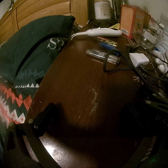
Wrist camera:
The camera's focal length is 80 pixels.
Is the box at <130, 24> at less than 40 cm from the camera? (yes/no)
yes
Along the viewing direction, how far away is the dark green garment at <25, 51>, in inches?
about 7.6 in
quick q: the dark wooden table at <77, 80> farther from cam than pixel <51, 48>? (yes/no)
no
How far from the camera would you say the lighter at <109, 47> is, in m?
about 0.189 m
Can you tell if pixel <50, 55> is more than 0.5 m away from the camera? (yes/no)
no
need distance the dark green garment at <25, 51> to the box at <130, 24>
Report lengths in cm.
about 37.0 cm
